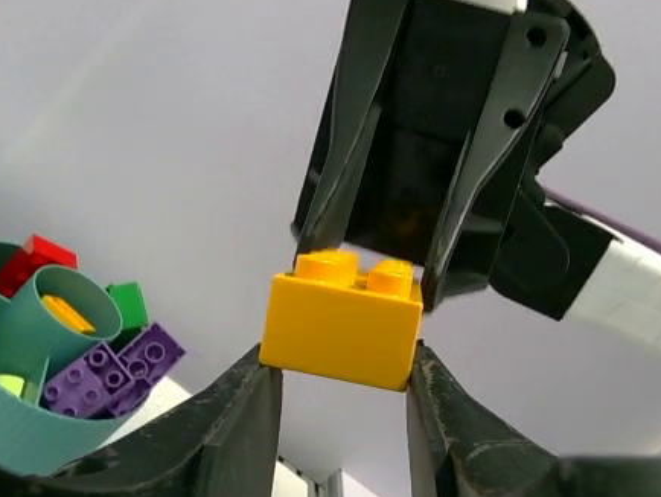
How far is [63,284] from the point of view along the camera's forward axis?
0.402 meters

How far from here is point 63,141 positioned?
23.53 inches

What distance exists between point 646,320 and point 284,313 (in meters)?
0.294

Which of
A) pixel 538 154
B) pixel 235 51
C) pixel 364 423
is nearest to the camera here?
pixel 364 423

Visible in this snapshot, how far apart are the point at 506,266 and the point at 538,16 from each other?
13.3cm

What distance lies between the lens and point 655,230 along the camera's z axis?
0.630 metres

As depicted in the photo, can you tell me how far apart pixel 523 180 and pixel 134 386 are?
0.274 m

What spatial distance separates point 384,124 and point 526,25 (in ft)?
0.204

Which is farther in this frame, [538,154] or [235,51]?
[235,51]

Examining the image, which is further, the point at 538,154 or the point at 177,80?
the point at 177,80

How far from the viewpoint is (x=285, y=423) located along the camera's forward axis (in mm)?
92

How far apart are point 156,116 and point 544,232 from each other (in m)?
0.419

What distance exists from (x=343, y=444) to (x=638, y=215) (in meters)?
0.637

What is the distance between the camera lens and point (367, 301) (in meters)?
0.125

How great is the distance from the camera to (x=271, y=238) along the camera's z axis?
635 millimetres

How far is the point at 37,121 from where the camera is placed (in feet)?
1.938

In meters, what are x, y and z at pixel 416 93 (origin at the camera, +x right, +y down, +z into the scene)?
(0.034, -0.060, 0.234)

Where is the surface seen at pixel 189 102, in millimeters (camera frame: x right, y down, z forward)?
(-134, -138, 592)

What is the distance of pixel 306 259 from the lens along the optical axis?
0.131 meters

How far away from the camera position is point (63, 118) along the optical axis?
1.941 ft

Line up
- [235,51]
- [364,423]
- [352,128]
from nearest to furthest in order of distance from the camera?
[364,423], [352,128], [235,51]

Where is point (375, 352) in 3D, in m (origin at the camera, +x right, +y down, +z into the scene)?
(0.009, 0.022, 0.124)

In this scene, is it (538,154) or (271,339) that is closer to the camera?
(271,339)
